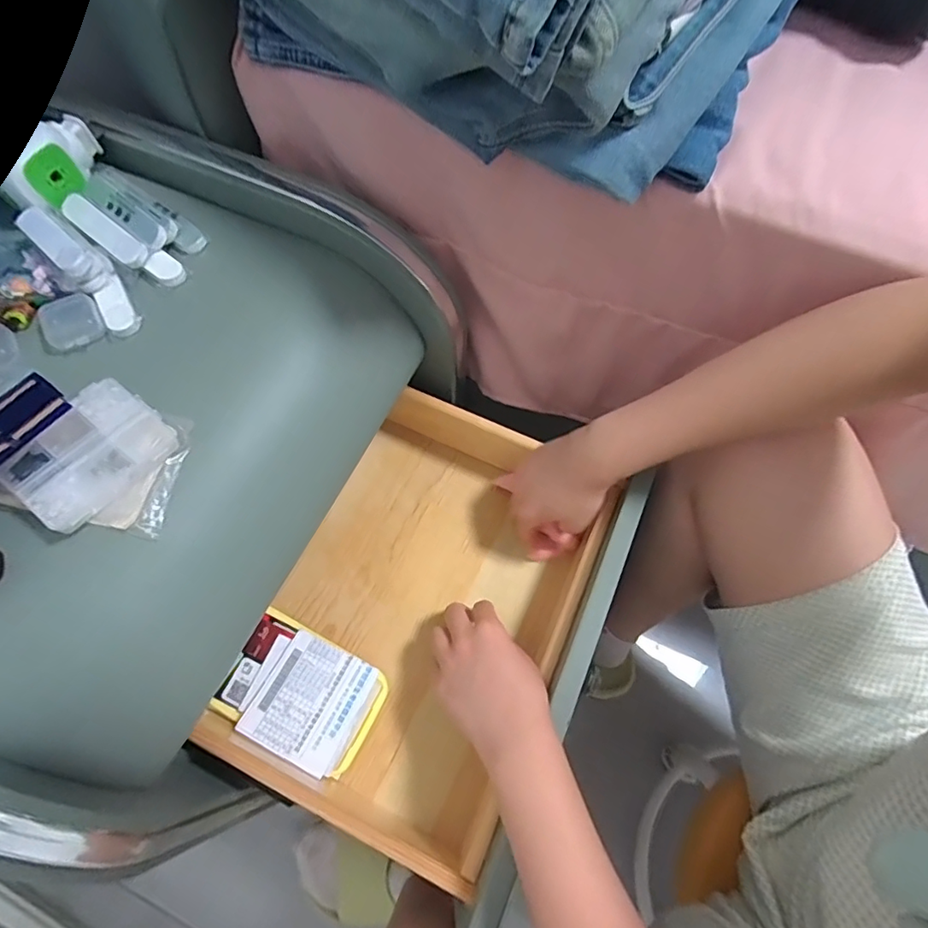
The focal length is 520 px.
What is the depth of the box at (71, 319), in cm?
35.1
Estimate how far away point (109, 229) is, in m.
0.374
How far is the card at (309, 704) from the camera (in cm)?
41.6
